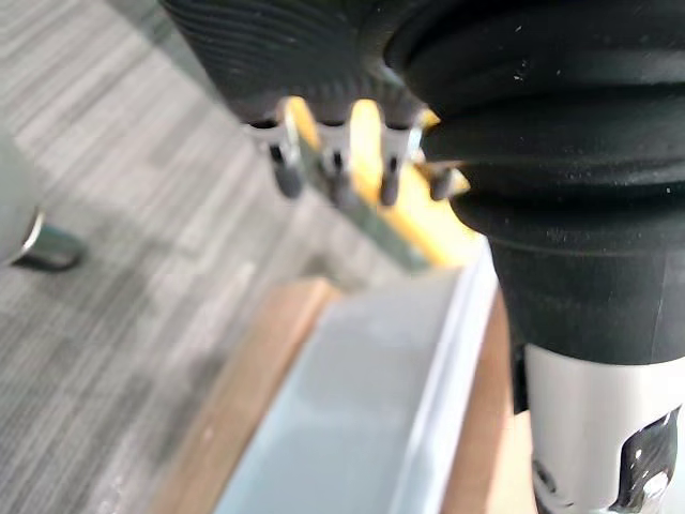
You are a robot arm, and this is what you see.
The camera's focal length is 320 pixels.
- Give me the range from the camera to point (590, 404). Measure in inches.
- 2.8 inches
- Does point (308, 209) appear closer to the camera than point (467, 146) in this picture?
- no
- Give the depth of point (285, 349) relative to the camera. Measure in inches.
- 19.5 inches
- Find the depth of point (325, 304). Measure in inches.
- 20.8 inches
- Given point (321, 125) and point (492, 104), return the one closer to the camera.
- point (492, 104)
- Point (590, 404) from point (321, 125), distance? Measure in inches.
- 4.5 inches
